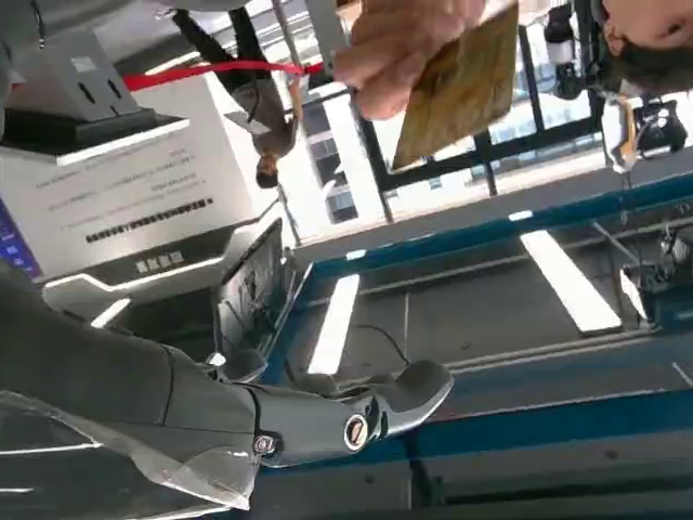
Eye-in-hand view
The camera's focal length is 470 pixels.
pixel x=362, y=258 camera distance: 4.157 metres
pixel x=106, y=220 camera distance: 4.901 metres
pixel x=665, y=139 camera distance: 1.861 metres
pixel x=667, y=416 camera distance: 1.899 metres
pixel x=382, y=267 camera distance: 4.184 metres
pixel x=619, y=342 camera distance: 2.099 metres
